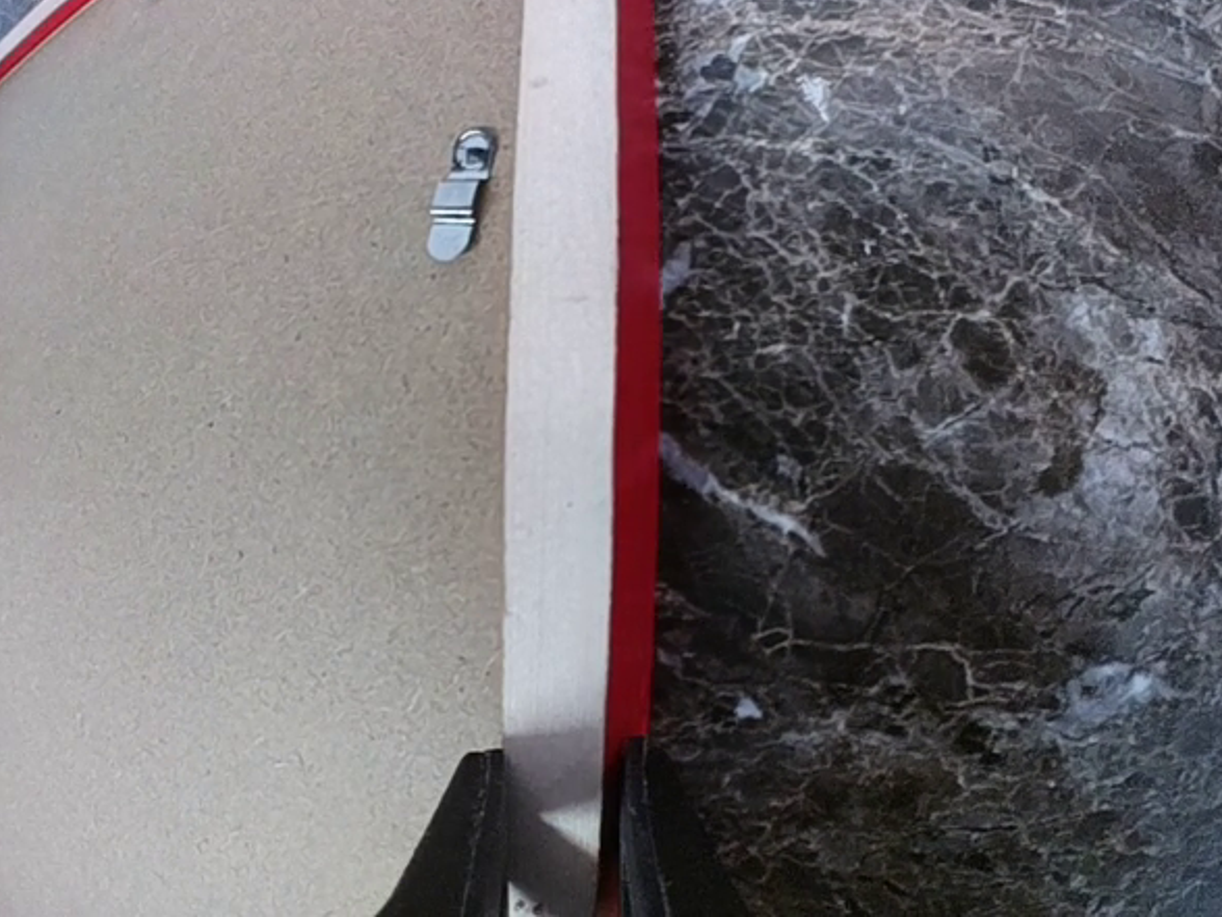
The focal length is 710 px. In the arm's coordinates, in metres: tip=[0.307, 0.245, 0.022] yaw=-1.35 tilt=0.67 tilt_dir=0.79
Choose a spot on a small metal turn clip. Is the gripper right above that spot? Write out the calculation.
Small metal turn clip: at (458, 198)
Spot straight below the gripper: (563, 780)
Gap right in the image ≈ -0.020 m
Gap up in the image ≈ 0.090 m
Image right, in the arm's axes = (cos(yaw), sin(yaw)) = (cos(-1.35), sin(-1.35)) = (0.219, -0.976)
Image up, in the arm's axes = (-sin(yaw), cos(yaw)) = (0.976, 0.219)
Move = gap right × image right + gap up × image up = -0.020 × (0.219, -0.976) + 0.090 × (0.976, 0.219) = (0.083, 0.039) m
New position = tip + move = (0.307, 0.245) + (0.083, 0.039) = (0.390, 0.284) m
Distance to move = √(0.083² + 0.039²) = 0.092 m
Lined up (within 0.02 m)? 0.092 ≥ 0.02, so no
